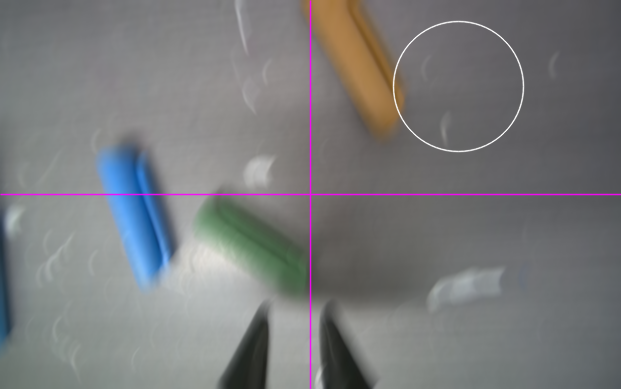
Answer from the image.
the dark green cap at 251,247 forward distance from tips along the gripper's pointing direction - 0.017 metres
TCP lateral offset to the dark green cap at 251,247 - Left 0.019 metres
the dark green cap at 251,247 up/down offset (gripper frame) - Up 0.024 metres
